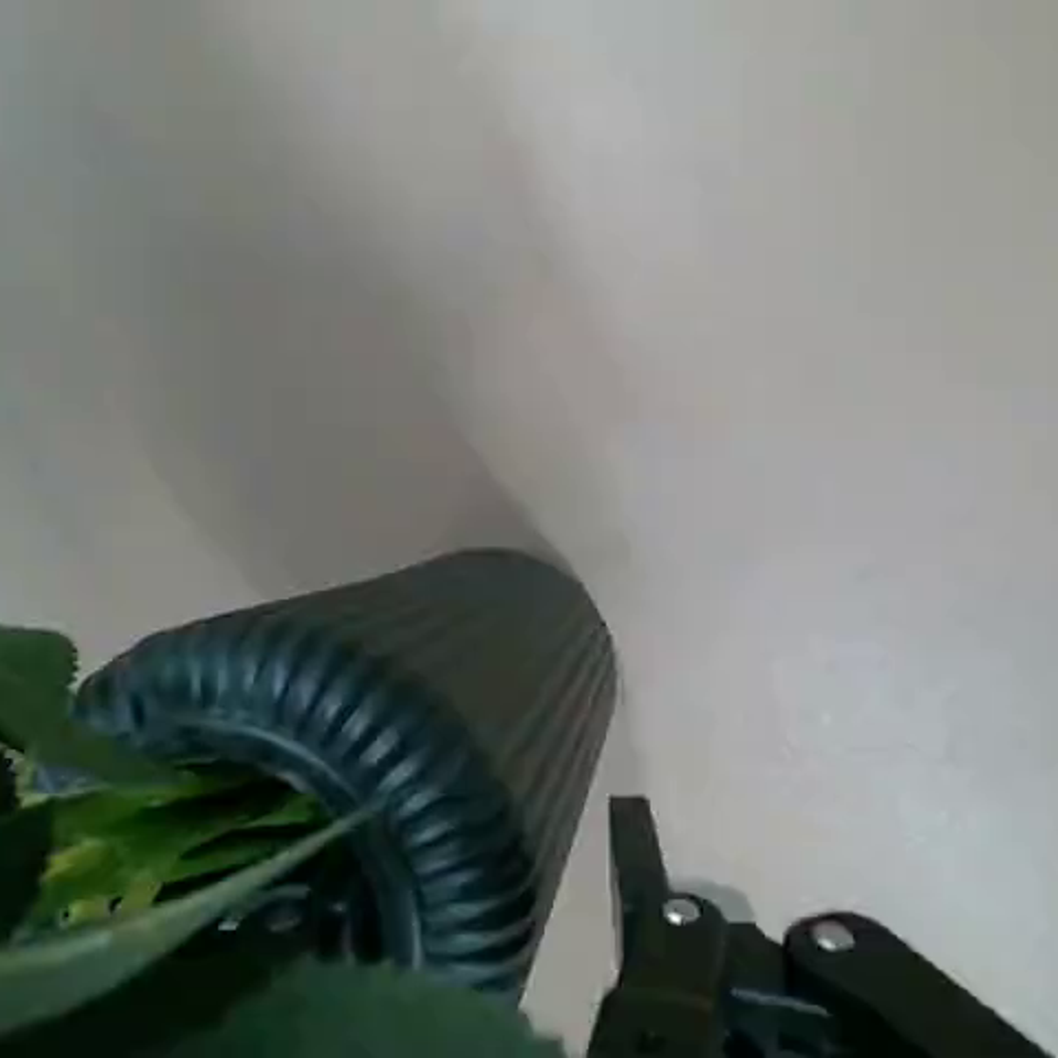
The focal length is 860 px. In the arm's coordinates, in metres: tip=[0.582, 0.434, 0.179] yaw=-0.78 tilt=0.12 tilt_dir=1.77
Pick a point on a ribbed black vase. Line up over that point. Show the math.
Ribbed black vase: pixel (437, 693)
Going straight down, the gripper lands at: (509, 831)
Error right in the picture ~ -0.008 m
Error up in the picture ~ 0.030 m
Picture right, in the arm's axes = (cos(yaw), sin(yaw)) = (cos(-0.78), sin(-0.78)) = (0.711, -0.703)
Picture up, in the arm's axes = (-sin(yaw), cos(yaw)) = (0.703, 0.711)
Move = error right * picture right + error up * picture up = -0.008 * (0.711, -0.703) + 0.030 * (0.703, 0.711) = (0.015, 0.027) m
New position = tip + move = (0.582, 0.434) + (0.015, 0.027) = (0.597, 0.461) m
Length of the move = sqrt(0.015**2 + 0.027**2) = 0.031 m
Lined up before the move (within 0.02 m)? 0.031 >= 0.02, so no
